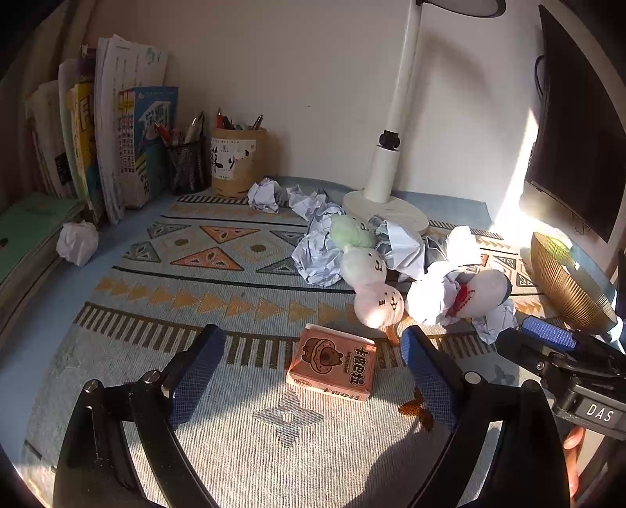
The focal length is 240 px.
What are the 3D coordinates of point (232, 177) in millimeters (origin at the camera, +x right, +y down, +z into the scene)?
(-125, -137, 362)

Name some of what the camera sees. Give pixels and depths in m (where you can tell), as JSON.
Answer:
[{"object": "dark monitor", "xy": [571, 149]}, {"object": "patterned mat", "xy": [243, 297], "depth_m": 0.213}, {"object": "lone paper ball", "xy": [77, 242]}, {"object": "orange snack carton", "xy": [333, 365], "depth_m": 0.147}, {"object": "bowl", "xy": [563, 281]}]

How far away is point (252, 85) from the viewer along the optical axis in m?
0.35

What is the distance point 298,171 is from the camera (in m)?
0.46

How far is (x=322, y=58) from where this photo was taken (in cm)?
32.2

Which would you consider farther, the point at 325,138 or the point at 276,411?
the point at 325,138

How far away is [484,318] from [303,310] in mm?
183

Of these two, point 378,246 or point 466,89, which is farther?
point 466,89

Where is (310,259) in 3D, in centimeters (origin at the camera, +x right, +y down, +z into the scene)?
(0.0, -0.2, 22.7)

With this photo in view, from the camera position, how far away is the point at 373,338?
0.633 feet

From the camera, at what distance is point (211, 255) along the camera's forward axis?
0.26m

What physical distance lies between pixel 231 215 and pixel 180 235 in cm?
8.5

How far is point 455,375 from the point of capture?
0.224ft

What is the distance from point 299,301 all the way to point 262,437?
12.6 cm

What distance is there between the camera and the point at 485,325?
186 mm

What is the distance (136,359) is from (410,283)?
0.28 m

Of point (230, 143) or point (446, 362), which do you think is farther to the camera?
point (230, 143)

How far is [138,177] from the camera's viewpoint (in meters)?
0.31
